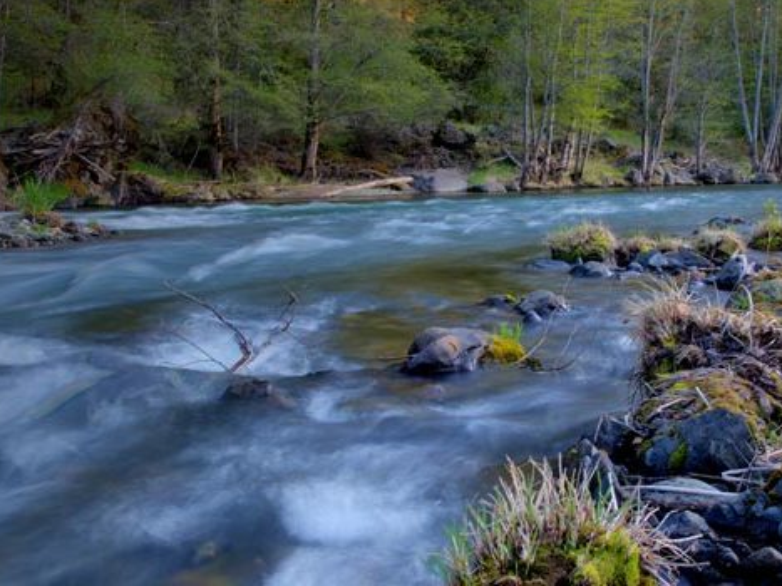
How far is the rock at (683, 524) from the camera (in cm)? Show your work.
Edges: (659, 527), (709, 525)
Physical span ≈ 20.1 cm
Span in pixels = sqrt((709 - 659)^2 + (527 - 525)^2) = 50 px
Focal length ≈ 750 px
Distance = focal length * physical span / span in pixels = 750 * 20.1 / 50 = 301.5 cm
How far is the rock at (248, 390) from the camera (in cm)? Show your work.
Edges: (224, 390), (273, 388)
Physical span ≈ 36.7 cm
Span in pixels = sqrt((273 - 224)^2 + (390 - 388)^2) = 49 px
Distance = focal length * physical span / span in pixels = 750 * 36.7 / 49 = 561.7 cm
